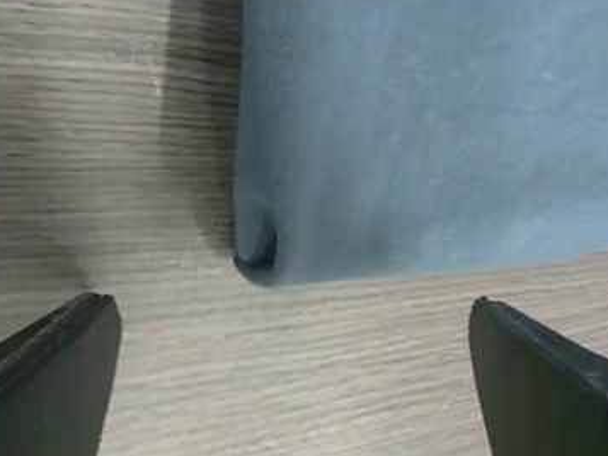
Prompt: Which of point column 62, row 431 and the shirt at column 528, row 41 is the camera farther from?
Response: shirt at column 528, row 41

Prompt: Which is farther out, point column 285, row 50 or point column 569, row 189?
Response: point column 569, row 189

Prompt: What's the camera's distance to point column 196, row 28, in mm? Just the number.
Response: 150

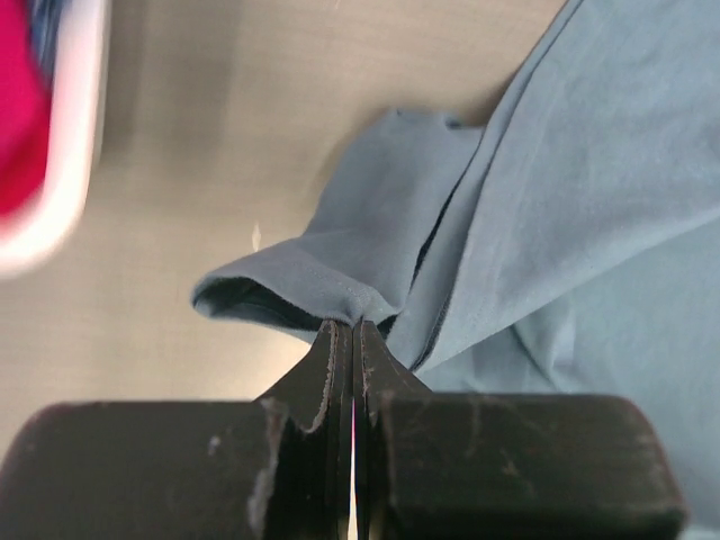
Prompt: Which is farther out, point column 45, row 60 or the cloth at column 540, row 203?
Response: cloth at column 540, row 203

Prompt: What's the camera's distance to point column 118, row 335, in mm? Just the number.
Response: 268

